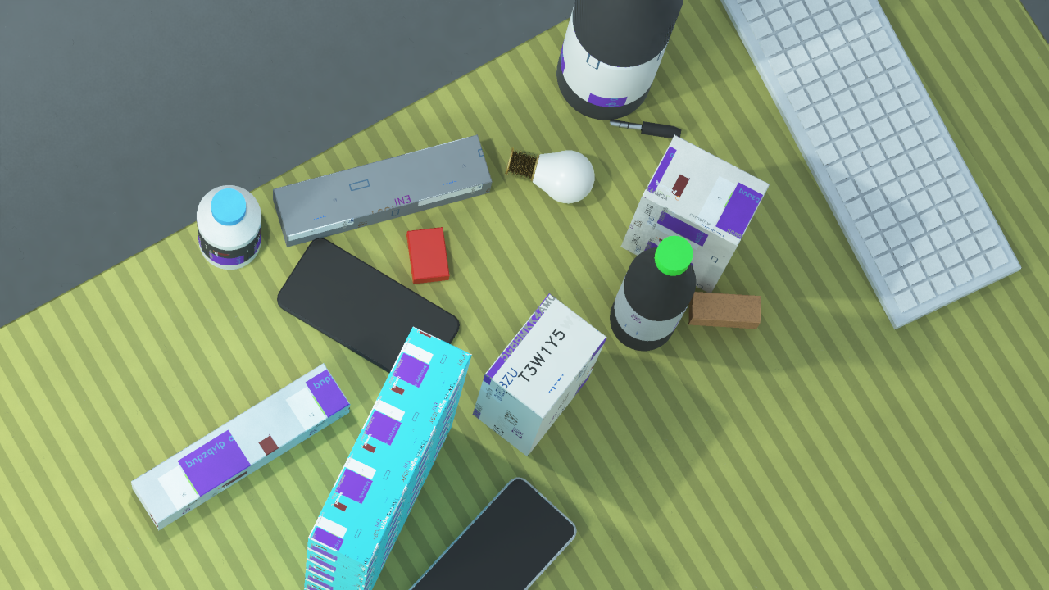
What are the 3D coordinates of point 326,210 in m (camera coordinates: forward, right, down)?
(2.818, -0.175, -0.075)

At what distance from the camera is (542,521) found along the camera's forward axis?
9.172 ft

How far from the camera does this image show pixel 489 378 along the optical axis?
266.6cm

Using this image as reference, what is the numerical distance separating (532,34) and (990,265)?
36.07 inches

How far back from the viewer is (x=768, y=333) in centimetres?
286.2

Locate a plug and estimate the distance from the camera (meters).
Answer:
(649, 128), 2.888 meters

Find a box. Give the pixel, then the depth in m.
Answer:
[241,447], 2.761 m

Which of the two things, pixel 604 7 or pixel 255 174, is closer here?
pixel 604 7

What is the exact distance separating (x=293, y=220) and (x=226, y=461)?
0.736 feet

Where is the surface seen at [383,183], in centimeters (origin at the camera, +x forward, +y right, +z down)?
(282.8, -12.6, -9.9)

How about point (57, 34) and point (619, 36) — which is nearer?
point (619, 36)

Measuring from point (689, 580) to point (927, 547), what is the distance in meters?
0.216

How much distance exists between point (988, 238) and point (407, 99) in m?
0.938

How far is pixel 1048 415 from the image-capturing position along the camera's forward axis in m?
2.864

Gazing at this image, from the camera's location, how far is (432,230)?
2.843 m

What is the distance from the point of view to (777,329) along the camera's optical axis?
2864 mm

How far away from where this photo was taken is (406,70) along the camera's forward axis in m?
3.628

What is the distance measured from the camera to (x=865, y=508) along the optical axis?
9.285 ft

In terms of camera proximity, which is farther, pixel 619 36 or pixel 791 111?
pixel 791 111
